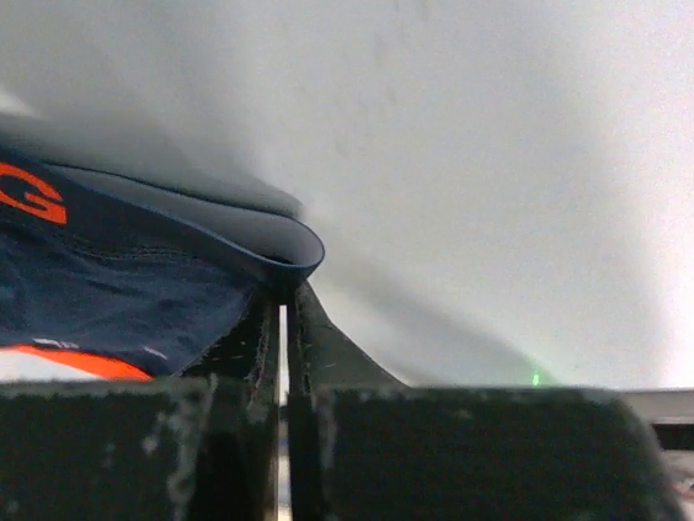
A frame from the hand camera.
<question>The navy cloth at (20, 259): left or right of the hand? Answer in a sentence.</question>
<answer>To line up with the navy cloth at (20, 259), the gripper must shift left.</answer>
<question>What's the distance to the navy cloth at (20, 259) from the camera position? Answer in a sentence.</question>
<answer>The navy cloth at (20, 259) appears at a camera distance of 14.0 cm.</answer>
